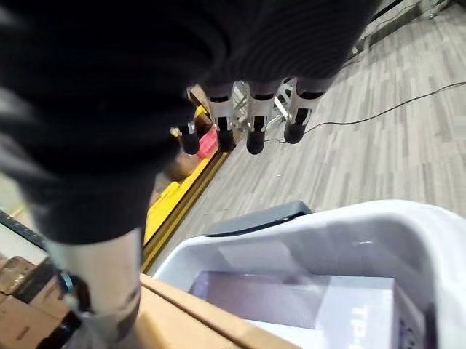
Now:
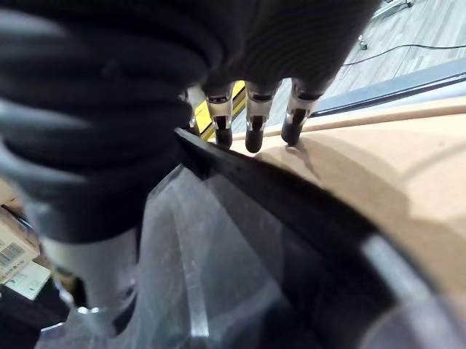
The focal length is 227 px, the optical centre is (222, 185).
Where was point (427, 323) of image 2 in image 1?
out of view
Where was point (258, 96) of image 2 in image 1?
on the gripper
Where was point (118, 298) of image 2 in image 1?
on the gripper
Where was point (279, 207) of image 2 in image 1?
out of view
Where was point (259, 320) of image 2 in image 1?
out of view
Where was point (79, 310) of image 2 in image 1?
on the gripper
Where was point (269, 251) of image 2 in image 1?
out of view
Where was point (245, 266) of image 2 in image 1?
out of view
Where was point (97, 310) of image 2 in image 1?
on the gripper
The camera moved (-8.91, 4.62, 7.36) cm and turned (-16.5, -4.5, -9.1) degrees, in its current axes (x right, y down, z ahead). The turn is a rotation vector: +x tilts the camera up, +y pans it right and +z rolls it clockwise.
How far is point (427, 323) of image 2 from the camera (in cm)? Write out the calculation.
In image 1: out of view, so can't triangulate
Depth by eye ≈ 6.1 cm
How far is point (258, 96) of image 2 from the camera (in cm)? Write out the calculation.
In image 1: it moves with the camera, so can't triangulate
Depth by eye ≈ 11.6 cm
